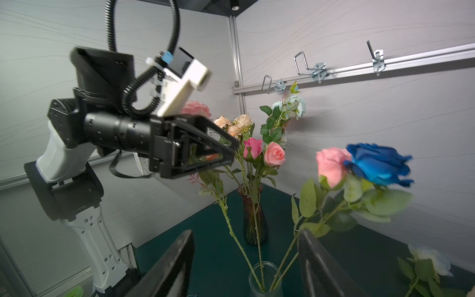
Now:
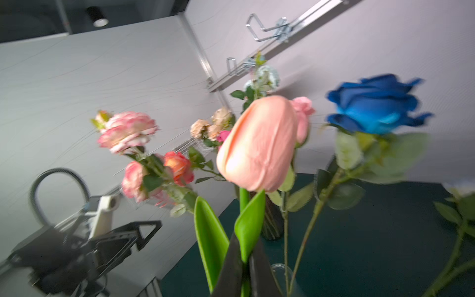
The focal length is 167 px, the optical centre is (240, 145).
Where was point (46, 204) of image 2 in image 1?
hidden
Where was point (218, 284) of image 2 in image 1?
on the gripper
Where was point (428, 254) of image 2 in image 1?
out of view
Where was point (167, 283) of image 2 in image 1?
[143, 250]
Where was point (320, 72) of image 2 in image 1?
[337, 118]
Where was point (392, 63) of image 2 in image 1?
[397, 134]
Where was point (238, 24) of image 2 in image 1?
[281, 49]
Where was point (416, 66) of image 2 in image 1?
[414, 144]
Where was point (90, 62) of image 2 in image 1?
[142, 29]
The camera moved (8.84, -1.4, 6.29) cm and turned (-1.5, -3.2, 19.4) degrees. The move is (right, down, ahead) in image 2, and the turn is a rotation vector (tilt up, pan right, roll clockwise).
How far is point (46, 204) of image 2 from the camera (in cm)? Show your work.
Match in image 1: hidden, so can't triangulate
Depth by eye ≈ 56.4 cm
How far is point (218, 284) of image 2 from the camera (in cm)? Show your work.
Match in image 1: it moves with the camera, so can't triangulate
Depth by eye ≈ 6.0 cm
